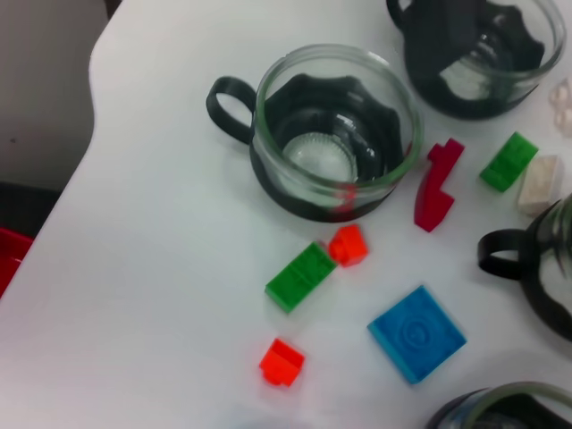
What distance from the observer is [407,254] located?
270mm

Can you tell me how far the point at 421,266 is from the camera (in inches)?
10.55

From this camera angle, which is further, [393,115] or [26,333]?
[393,115]

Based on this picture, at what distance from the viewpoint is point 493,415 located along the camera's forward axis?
22.7 cm

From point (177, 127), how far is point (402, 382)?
165mm

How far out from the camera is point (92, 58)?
0.942ft

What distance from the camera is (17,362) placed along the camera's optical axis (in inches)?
8.75

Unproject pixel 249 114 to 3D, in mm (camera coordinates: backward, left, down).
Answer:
(-285, 22, -54)

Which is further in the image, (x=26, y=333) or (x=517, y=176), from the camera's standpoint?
(x=517, y=176)

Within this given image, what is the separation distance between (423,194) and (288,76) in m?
0.090

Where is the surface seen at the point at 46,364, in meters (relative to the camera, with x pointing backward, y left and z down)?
(-0.224, 0.100, 0.061)

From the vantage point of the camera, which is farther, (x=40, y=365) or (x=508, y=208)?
(x=508, y=208)

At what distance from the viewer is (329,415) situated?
9.19 inches

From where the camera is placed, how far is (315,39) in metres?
0.314

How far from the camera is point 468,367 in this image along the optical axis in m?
0.252

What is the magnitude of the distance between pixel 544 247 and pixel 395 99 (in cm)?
9.5

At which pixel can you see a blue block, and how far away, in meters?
(416,333), 0.246 meters

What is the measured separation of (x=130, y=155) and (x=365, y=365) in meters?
0.150

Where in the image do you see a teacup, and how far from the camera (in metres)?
[335, 144], 0.283 metres
